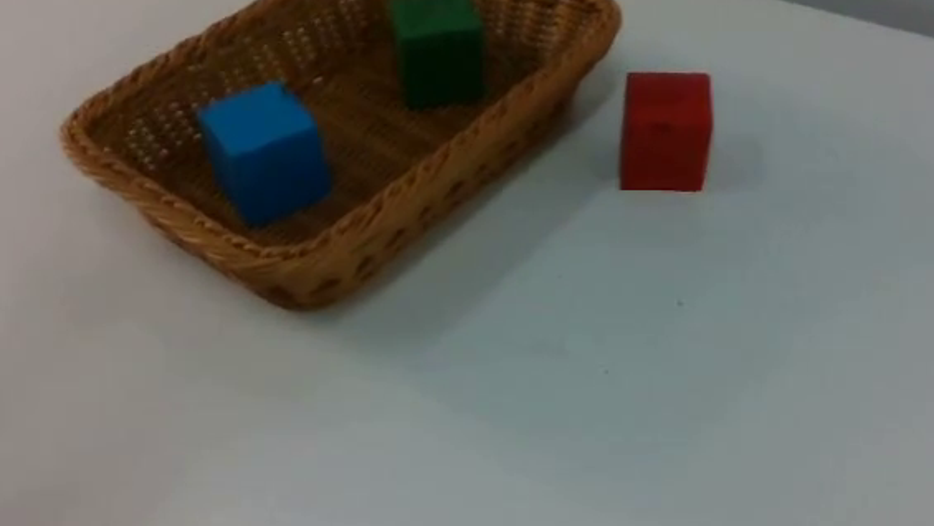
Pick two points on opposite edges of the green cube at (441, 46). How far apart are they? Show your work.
Physical size: about 5.1 cm
Opposite edges: (398, 54), (483, 40)
Size in pixels = sqrt((483 - 398)^2 + (54 - 40)^2) = 86 px
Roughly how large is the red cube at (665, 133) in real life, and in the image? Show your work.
Physical size: about 6.6 cm
Opposite edges: (664, 188), (668, 73)
Size in pixels = sqrt((668 - 664)^2 + (188 - 73)^2) = 115 px
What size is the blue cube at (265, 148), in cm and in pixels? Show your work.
Physical size: about 6.9 cm
Opposite edges: (244, 93), (290, 213)
Size in pixels = sqrt((290 - 244)^2 + (213 - 93)^2) = 129 px
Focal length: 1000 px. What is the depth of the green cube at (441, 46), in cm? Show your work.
Depth = focal length * physical size / size in pixels = 1000 * 5.1 / 86 = 59.3 cm
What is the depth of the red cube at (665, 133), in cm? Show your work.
Depth = focal length * physical size / size in pixels = 1000 * 6.6 / 115 = 57.4 cm
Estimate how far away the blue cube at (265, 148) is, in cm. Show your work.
Depth = focal length * physical size / size in pixels = 1000 * 6.9 / 129 = 53.5 cm
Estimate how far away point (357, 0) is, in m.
0.661
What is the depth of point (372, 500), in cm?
46.1
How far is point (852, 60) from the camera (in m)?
0.681
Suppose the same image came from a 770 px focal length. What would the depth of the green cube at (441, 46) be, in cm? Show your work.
Depth = focal length * physical size / size in pixels = 770 * 5.1 / 86 = 45.7 cm
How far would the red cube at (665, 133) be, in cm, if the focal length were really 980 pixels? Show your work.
Depth = focal length * physical size / size in pixels = 980 * 6.6 / 115 = 56.2 cm
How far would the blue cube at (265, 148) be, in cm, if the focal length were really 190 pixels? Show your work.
Depth = focal length * physical size / size in pixels = 190 * 6.9 / 129 = 10.2 cm
